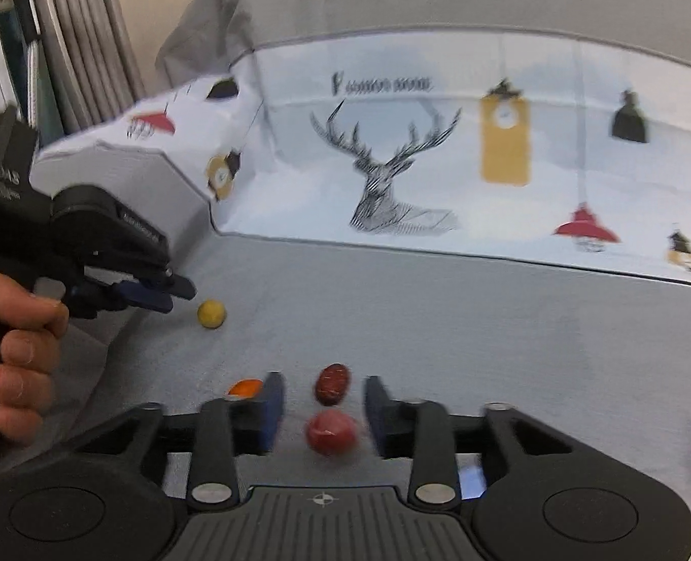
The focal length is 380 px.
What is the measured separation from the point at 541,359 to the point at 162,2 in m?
1.00

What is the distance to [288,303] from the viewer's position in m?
0.35

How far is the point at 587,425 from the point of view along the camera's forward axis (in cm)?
20.8

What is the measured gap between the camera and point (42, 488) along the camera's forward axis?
4.3 cm

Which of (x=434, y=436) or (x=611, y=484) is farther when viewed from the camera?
(x=434, y=436)

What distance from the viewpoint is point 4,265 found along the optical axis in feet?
0.45

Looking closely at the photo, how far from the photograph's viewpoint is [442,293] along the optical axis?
0.33m

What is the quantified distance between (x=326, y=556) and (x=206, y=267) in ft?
1.32

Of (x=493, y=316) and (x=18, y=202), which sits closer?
(x=18, y=202)

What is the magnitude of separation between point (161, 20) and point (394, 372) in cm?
92.4

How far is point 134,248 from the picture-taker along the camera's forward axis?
0.21 metres

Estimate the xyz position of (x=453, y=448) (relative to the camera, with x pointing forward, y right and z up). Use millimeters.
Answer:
(73, 23, -35)

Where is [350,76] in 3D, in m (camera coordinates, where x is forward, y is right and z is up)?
(0.444, 0.010, 0.266)

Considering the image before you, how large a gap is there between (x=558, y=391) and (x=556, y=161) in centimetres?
29.4

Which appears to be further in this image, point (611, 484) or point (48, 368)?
point (48, 368)

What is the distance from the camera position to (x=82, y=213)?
16.2cm

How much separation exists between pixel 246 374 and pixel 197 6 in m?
0.62

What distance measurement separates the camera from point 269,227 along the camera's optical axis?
0.46m

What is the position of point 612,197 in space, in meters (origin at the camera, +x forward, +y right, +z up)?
(0.370, 0.326, 0.104)

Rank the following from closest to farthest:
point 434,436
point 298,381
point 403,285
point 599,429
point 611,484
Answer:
point 611,484 → point 434,436 → point 599,429 → point 298,381 → point 403,285

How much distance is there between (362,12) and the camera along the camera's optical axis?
0.40 m

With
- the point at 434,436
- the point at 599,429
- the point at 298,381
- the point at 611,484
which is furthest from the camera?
the point at 298,381

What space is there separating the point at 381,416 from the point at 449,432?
0.085 ft
